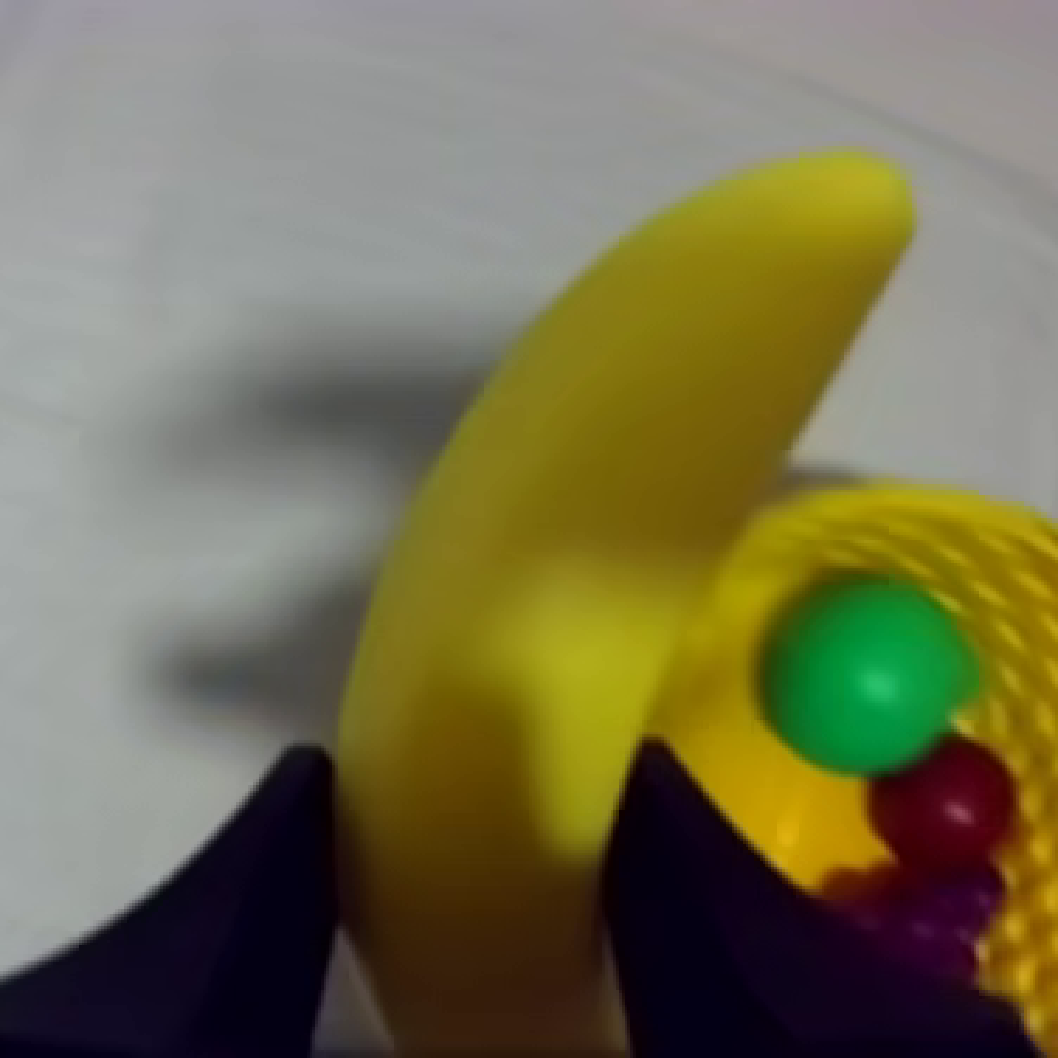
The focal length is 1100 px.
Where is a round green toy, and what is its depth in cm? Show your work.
Pixel: (873, 671)
Opposite edges: (792, 747), (935, 603)
Span in the image = √((935 - 792)² + (747 - 603)²) = 203 px
Physical span ≈ 6.0 cm
Depth = focal length · physical span / span in the image = 1100 · 6.0 / 203 = 32.5 cm
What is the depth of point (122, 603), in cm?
33.1
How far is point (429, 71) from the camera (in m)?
0.362
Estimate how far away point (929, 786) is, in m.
0.318
